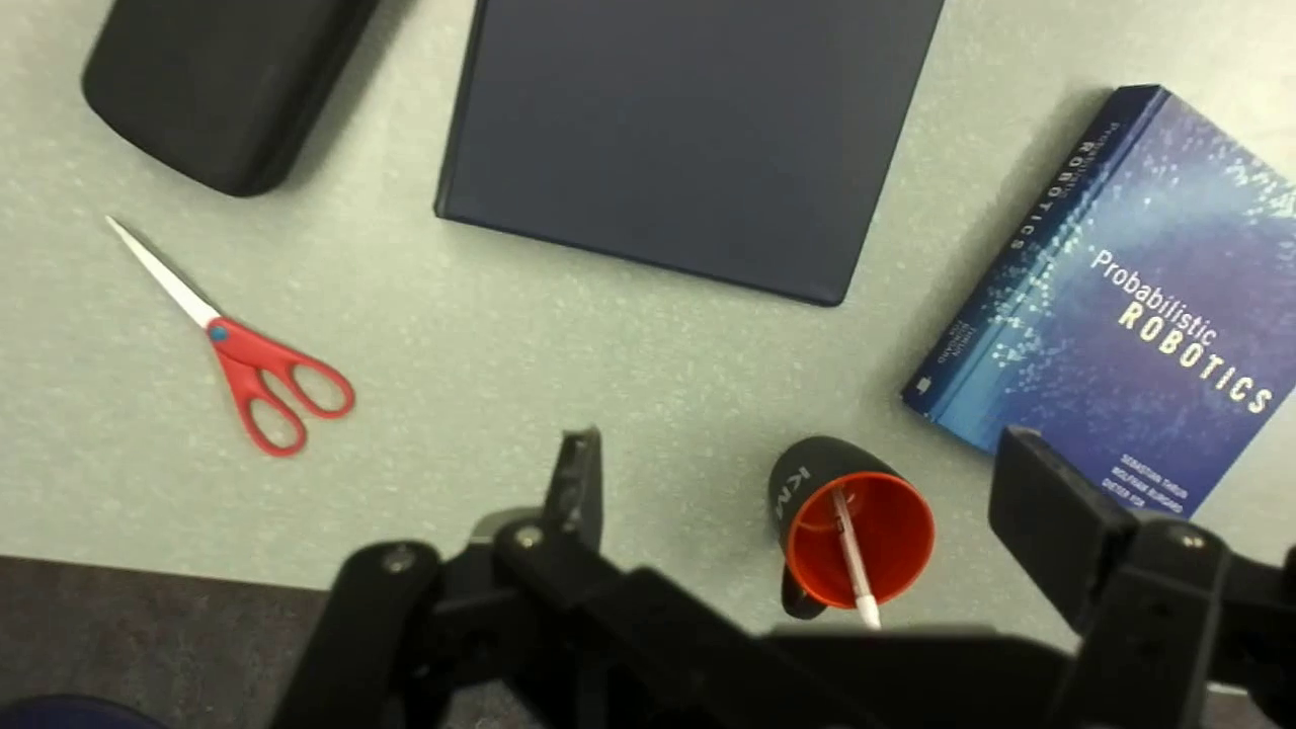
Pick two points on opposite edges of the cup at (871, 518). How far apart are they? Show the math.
Real size ~ 9.2 cm
Edge pixels: (776, 532), (930, 510)
Apparent size = sqrt((930 - 776)**2 + (532 - 510)**2) = 156 px
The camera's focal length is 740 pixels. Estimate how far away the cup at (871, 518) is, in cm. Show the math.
Distance = focal length * real size / apparent size = 740 * 9.2 / 156 = 43.6 cm
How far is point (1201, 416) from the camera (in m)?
0.491
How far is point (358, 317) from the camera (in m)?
0.463
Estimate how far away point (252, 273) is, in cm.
45.1
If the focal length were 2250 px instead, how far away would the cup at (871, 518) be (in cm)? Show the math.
Distance = focal length * real size / apparent size = 2250 * 9.2 / 156 = 132.7 cm
